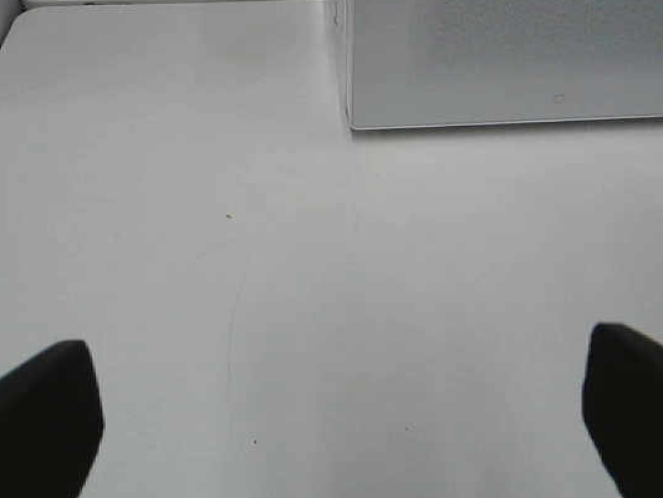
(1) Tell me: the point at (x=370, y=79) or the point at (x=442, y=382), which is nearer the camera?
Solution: point at (x=442, y=382)
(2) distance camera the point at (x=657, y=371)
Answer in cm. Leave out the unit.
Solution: 9.7
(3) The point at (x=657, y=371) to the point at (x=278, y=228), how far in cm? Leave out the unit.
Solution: 40.0
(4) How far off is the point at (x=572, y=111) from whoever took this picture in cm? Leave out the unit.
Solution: 52.9
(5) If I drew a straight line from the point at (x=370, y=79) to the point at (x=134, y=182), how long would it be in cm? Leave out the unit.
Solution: 21.4
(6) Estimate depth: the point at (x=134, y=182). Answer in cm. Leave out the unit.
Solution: 51.9
